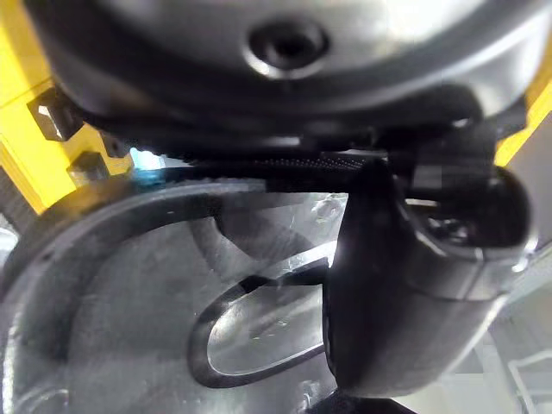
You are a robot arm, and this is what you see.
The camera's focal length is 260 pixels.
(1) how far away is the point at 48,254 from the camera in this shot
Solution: 59 mm
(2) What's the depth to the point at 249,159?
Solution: 65 mm
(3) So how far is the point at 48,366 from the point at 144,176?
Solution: 57 mm
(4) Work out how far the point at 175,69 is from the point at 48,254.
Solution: 52 mm
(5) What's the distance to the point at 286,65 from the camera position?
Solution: 44 mm
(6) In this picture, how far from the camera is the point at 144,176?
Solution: 70 mm
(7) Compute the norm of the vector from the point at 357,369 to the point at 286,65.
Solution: 73 mm
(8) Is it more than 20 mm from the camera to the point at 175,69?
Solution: yes
